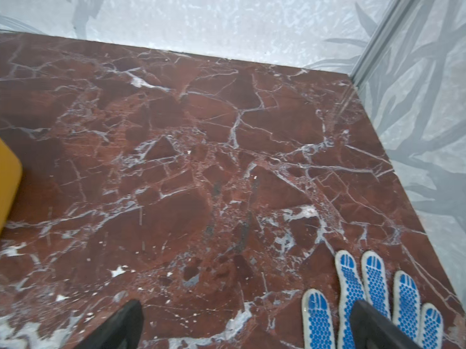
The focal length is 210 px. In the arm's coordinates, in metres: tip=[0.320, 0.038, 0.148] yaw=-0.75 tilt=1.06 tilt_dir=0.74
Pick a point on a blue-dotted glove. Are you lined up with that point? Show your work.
Blue-dotted glove: at (374, 282)
Where the gripper would land if lowered vertically: (224, 326)
Error right in the image ≈ 0.173 m
Error up in the image ≈ 0.044 m
Image right, in the arm's axes = (cos(yaw), sin(yaw)) = (cos(-0.75), sin(-0.75)) = (0.732, -0.682)
Image up, in the arm's axes = (-sin(yaw), cos(yaw)) = (0.682, 0.732)
Move = error right × image right + error up × image up = 0.173 × (0.732, -0.682) + 0.044 × (0.682, 0.732) = (0.157, -0.086) m
Target = tip + move = (0.320, 0.038) + (0.157, -0.086) = (0.477, -0.048) m
Distance to move = √(0.157² + (-0.086)²) = 0.179 m
Lined up (within 0.02 m)? 0.179 ≥ 0.02, so no
